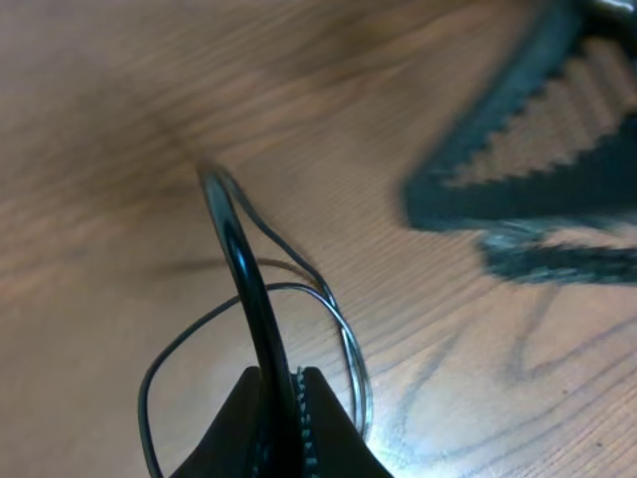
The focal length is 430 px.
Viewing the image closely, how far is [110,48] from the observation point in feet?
0.983

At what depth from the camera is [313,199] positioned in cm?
30.5

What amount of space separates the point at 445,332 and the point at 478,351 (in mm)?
26

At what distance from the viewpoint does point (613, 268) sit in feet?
0.458

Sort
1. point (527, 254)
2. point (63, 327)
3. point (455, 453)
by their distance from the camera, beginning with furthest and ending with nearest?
point (455, 453) → point (63, 327) → point (527, 254)

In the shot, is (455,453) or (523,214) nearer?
(523,214)

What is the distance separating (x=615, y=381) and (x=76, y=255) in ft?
1.251

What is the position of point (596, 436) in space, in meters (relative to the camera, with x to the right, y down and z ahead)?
(0.189, 0.135, 0.308)

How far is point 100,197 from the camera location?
0.930ft

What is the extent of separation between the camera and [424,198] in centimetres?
11.9

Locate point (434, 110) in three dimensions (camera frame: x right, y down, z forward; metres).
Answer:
(0.085, -0.095, 0.327)

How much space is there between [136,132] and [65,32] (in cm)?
9.3

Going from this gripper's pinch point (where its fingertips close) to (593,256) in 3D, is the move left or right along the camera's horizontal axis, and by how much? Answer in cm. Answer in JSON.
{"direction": "right", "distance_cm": 9.6}

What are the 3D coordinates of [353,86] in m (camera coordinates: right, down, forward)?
(0.025, -0.112, 0.321)

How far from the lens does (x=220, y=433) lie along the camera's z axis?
0.064m

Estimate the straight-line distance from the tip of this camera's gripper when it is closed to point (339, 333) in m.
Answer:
0.202

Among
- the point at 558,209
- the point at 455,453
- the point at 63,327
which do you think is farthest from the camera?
the point at 455,453

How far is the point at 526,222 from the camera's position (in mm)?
98

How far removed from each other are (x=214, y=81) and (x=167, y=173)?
0.248ft

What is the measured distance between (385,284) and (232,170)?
5.22 inches

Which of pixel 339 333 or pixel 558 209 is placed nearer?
pixel 558 209

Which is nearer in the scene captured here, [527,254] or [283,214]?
[527,254]

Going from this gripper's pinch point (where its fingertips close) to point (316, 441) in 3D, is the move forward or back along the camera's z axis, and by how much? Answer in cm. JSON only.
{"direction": "back", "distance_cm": 3.0}

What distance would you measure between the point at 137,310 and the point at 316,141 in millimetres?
170

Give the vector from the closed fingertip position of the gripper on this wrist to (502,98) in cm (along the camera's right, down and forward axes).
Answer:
(5.2, -6.7, 1.0)

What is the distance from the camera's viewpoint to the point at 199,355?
0.279 metres

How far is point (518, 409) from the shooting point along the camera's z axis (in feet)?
0.996
